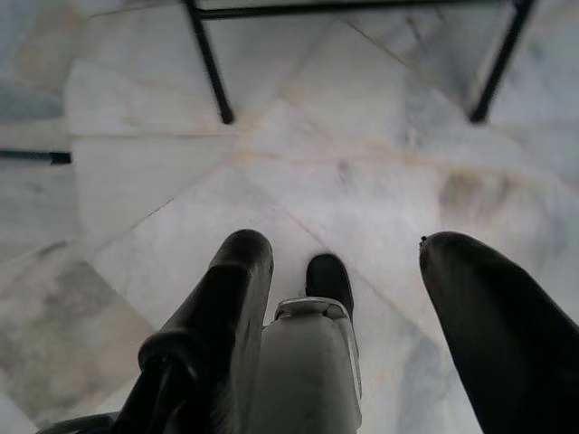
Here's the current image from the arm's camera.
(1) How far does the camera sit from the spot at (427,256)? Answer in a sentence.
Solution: It's 101 millimeters away.
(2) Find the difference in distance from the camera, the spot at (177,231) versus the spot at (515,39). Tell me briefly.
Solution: Just about 215 millimeters.
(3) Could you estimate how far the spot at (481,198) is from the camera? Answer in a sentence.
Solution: It's about 592 millimeters away.
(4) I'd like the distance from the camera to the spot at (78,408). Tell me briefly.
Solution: Roughly 683 millimeters.
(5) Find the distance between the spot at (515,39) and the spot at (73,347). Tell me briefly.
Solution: About 862 millimeters apart.
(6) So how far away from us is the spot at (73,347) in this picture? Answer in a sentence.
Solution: I'd estimate 690 millimeters.
